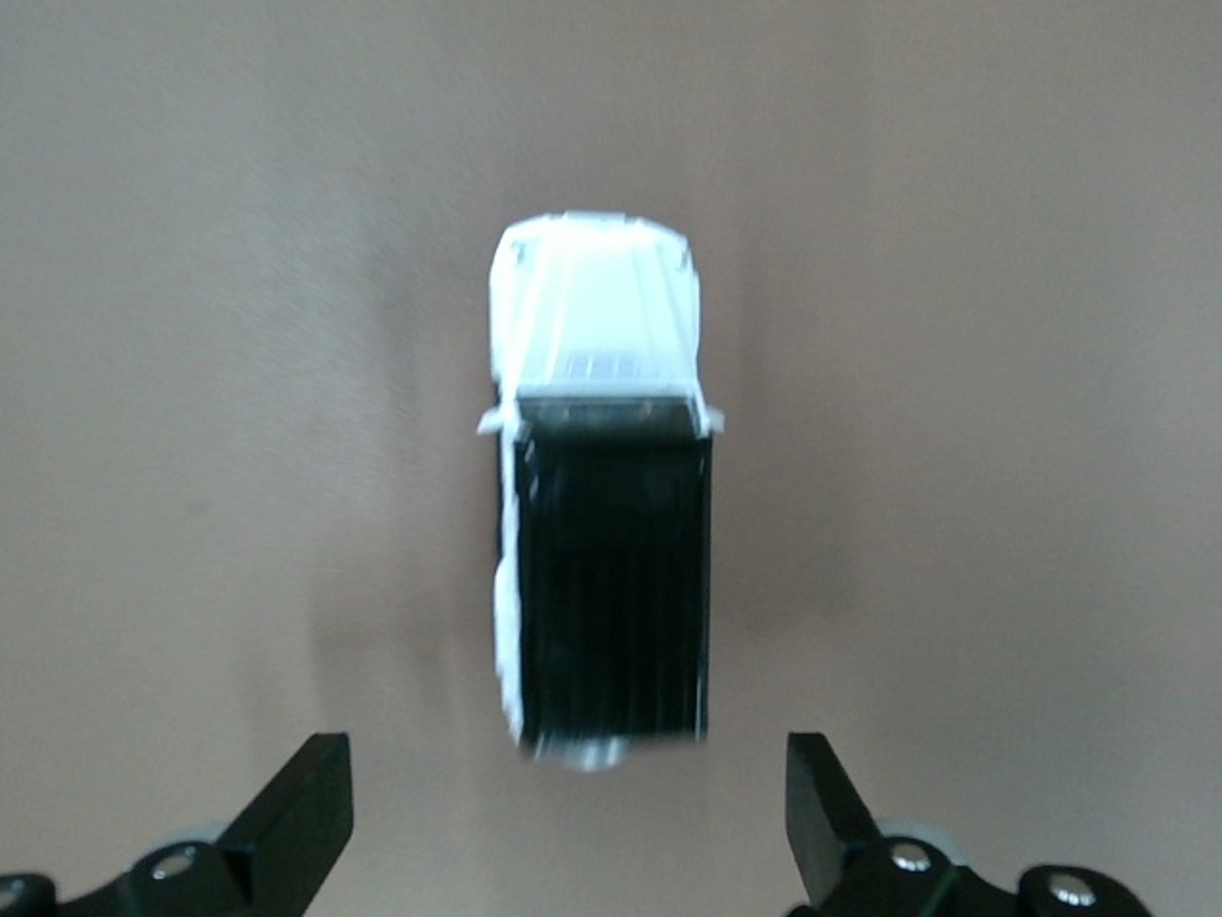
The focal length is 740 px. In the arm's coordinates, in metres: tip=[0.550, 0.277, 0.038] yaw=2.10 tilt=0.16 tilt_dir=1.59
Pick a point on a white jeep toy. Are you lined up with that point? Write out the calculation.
White jeep toy: pixel (602, 516)
Going straight down, the gripper lands at: (558, 666)
Offset right in the image ≈ 0.008 m
Offset up in the image ≈ 0.055 m
Image right, in the arm's axes = (cos(yaw), sin(yaw)) = (cos(2.10), sin(2.10)) = (-0.505, 0.863)
Image up, in the arm's axes = (-sin(yaw), cos(yaw)) = (-0.863, -0.505)
Move = offset right · image right + offset up · image up = 0.008 · (-0.505, 0.863) + 0.055 · (-0.863, -0.505) = (-0.052, -0.021) m
Target = tip + move = (0.550, 0.277) + (-0.052, -0.021) = (0.498, 0.256) m
Distance to move = √((-0.052)² + (-0.021)²) = 0.056 m
Lined up (within 0.02 m)? 0.056 ≥ 0.02, so no
